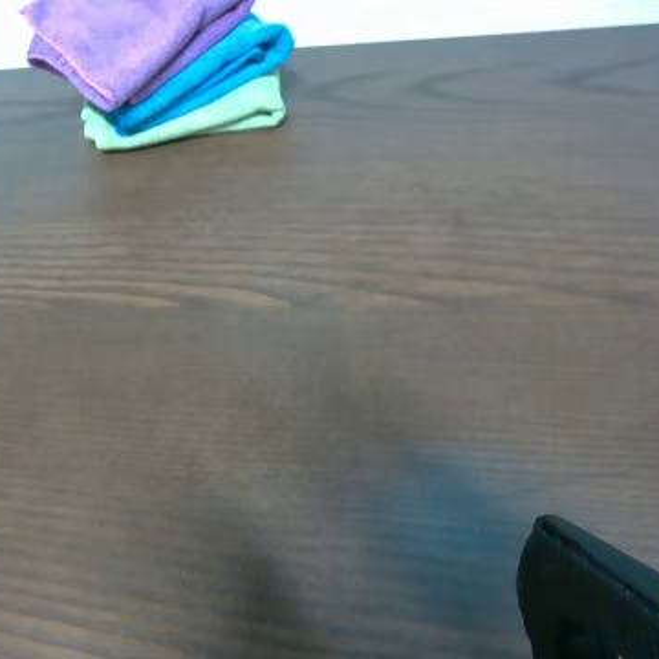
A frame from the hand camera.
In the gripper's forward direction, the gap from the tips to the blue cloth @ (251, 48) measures 41.8 cm.
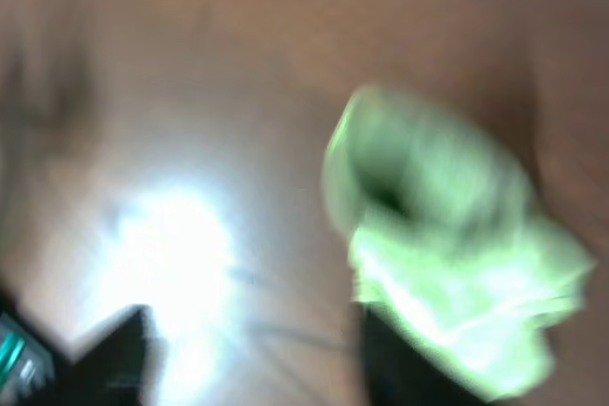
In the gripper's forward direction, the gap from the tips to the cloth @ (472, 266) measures 18.6 cm.
